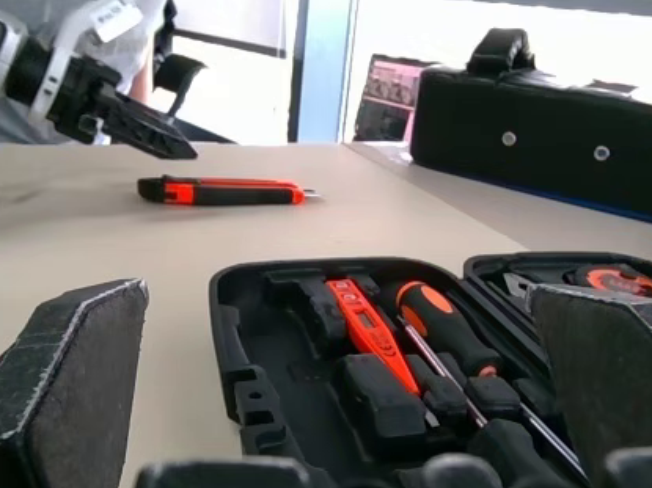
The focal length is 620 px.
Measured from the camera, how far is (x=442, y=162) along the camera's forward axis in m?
0.628

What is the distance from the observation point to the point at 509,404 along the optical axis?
0.245 metres

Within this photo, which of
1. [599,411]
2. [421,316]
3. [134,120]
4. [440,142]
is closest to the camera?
[599,411]

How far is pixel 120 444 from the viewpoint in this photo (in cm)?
8.2

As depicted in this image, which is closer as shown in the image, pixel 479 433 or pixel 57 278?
pixel 479 433

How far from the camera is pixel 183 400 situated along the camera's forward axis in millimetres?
261

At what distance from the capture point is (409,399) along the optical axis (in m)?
0.241

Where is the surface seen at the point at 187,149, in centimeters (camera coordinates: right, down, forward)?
(-11.3, -7.7, 50.7)

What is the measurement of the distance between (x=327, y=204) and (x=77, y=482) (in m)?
0.489

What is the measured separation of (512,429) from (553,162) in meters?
0.394

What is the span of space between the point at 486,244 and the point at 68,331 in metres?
0.446

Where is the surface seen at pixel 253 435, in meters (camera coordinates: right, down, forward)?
(-0.025, 0.067, 0.212)

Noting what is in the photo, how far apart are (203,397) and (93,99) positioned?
0.276 m

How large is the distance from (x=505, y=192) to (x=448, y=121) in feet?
0.323

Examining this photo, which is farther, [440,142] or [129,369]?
[440,142]

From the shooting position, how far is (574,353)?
91 mm

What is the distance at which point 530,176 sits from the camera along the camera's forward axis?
579 mm

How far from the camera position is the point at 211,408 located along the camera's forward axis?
10.19 inches

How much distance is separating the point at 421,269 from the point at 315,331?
0.278 feet

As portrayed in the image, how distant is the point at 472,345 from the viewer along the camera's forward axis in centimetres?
28.5

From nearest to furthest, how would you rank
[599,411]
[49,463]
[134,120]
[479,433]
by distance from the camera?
[49,463]
[599,411]
[479,433]
[134,120]

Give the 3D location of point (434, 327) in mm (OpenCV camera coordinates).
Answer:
(53, 41, 304)

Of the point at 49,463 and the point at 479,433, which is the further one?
the point at 479,433
